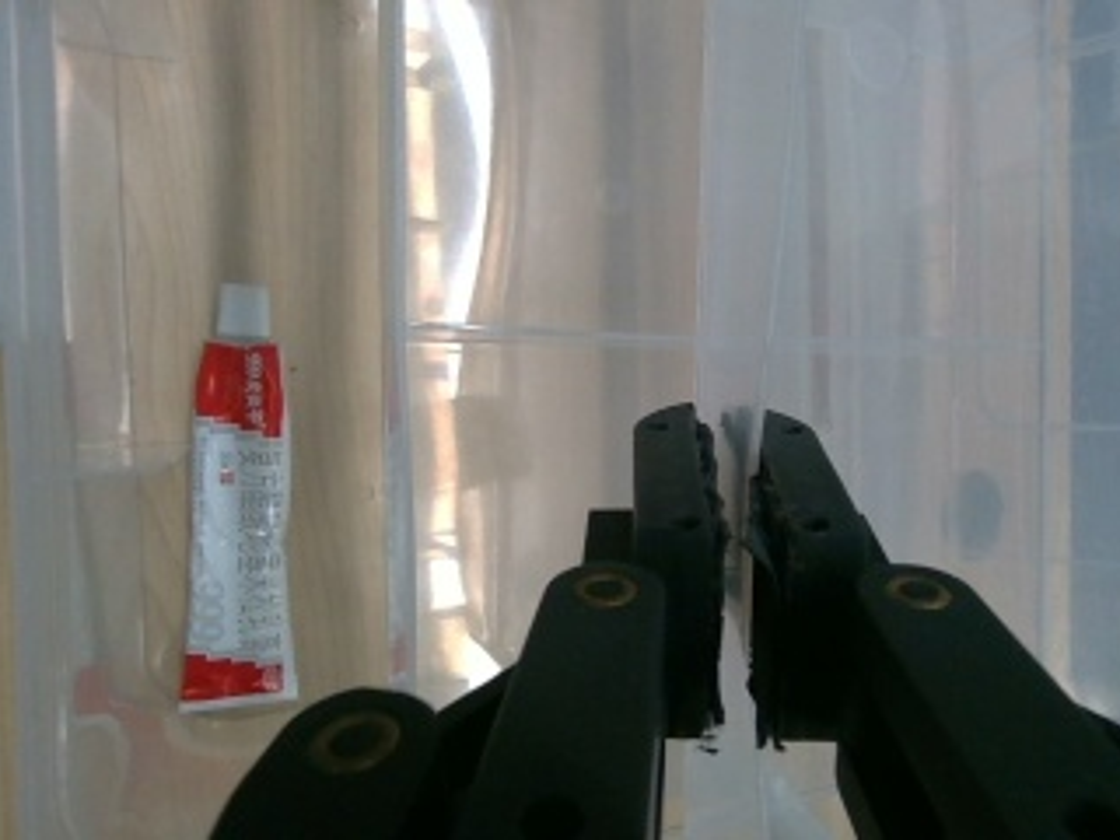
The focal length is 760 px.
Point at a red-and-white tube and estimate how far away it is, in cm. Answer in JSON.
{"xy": [239, 638], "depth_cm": 24.0}
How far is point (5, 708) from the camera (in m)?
0.22
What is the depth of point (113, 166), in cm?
23.0
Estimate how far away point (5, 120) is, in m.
0.14
